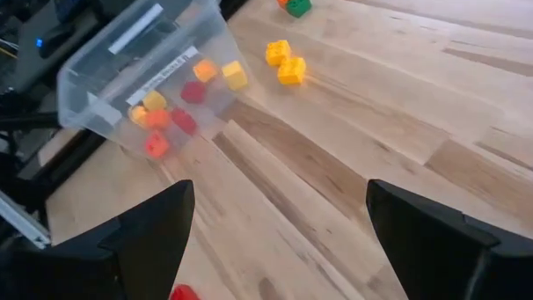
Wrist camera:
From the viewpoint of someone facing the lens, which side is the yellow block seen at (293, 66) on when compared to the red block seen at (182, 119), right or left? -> Left.
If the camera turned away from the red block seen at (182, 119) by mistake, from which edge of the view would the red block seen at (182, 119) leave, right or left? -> Left.
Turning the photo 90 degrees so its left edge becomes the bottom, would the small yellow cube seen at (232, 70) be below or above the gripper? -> Below.
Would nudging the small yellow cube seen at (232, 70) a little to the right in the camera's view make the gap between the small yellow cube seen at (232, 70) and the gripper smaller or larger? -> Smaller.
